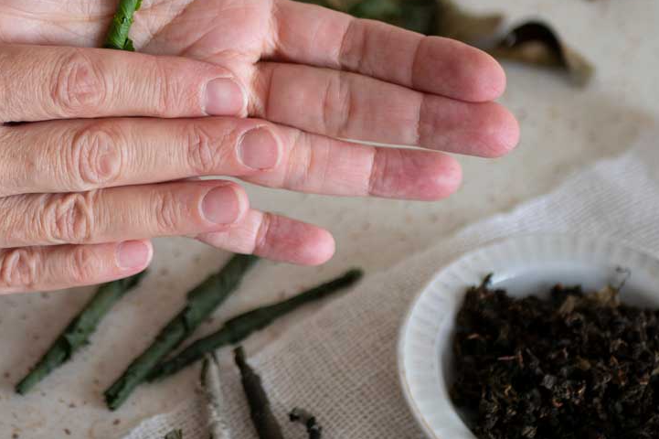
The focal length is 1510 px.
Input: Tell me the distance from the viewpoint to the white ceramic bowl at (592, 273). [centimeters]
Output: 49.8
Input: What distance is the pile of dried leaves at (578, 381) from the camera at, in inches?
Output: 18.1
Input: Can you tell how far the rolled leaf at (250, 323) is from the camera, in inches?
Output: 20.2
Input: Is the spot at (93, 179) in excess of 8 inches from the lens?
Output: yes
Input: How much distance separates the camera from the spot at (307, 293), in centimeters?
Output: 52.5
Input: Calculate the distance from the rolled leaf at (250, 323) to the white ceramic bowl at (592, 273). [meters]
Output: 0.115
